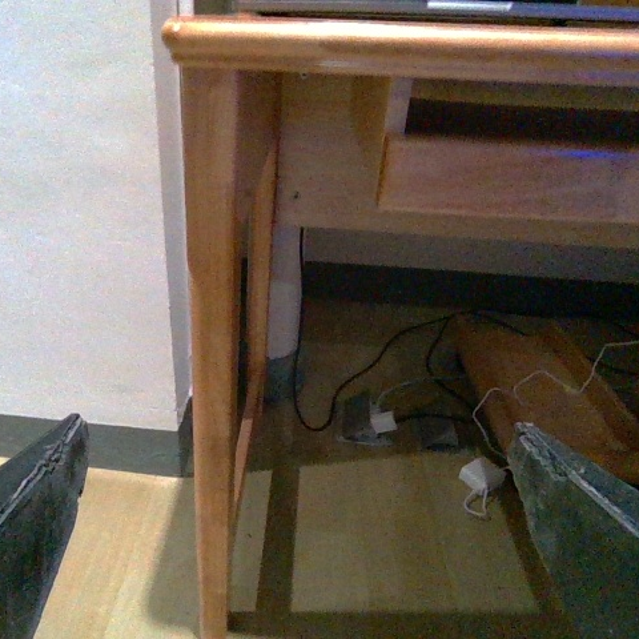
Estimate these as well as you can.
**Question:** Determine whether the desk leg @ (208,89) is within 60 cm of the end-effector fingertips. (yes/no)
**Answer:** yes

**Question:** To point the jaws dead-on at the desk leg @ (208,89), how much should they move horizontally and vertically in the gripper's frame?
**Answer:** left by 3.6 cm, then up by 3.1 cm

